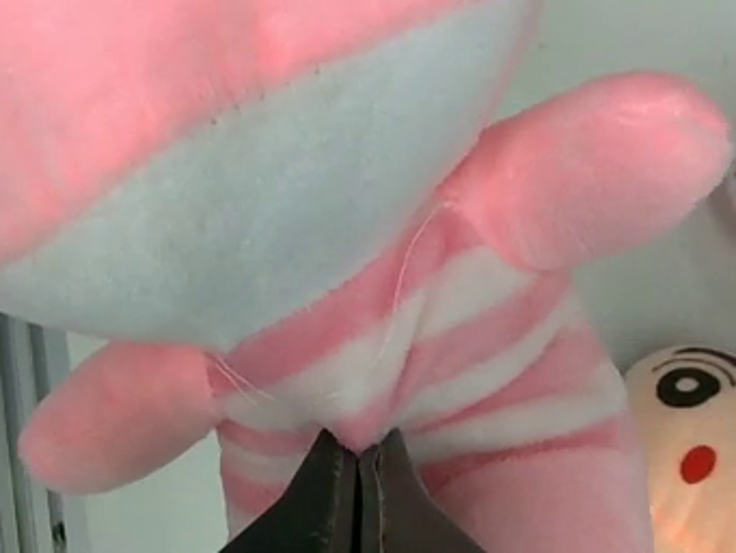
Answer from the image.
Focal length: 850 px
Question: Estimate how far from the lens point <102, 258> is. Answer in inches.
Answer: 4.3in

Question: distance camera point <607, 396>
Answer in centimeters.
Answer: 14.9cm

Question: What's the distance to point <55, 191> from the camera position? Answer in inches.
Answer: 4.1in

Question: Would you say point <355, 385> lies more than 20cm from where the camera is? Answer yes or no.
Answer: No

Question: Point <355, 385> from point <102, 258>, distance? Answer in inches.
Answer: 1.7in

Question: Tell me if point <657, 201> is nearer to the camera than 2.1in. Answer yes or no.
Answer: No

